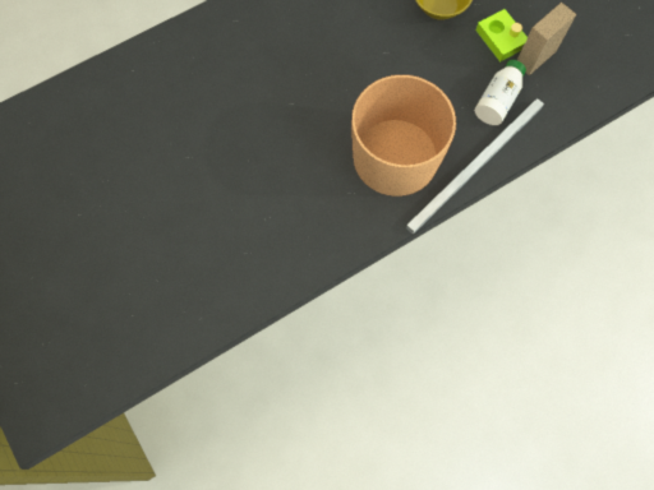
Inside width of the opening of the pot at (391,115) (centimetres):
13.0 cm
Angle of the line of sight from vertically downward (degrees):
18°
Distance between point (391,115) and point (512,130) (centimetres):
17.9 cm
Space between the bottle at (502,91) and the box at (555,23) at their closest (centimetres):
1.3 cm
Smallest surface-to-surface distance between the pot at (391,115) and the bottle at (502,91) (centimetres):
7.2 cm
